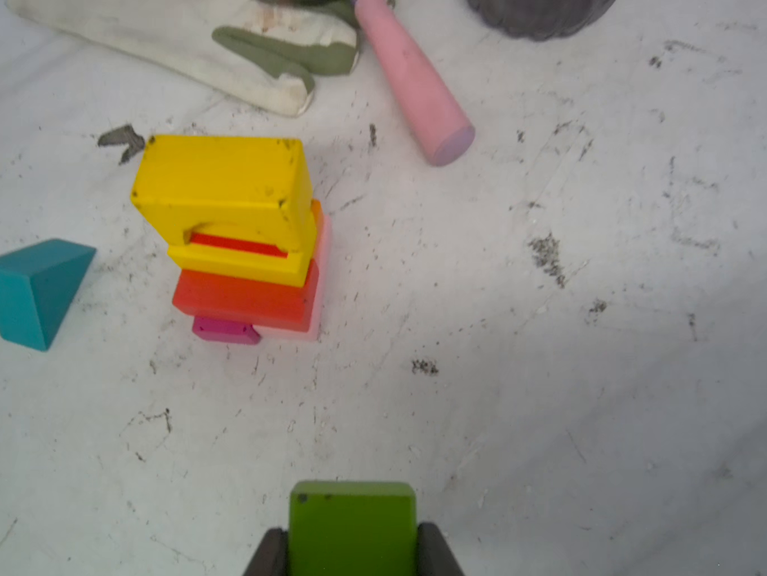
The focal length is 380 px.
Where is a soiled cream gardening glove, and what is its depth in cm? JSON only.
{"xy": [255, 48], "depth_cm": 23.7}
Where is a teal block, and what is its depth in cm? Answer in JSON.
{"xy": [33, 278], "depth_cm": 18.1}
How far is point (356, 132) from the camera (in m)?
0.23
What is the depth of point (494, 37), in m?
0.24
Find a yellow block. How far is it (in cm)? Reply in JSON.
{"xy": [225, 187], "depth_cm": 13.1}
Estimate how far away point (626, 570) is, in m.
0.15
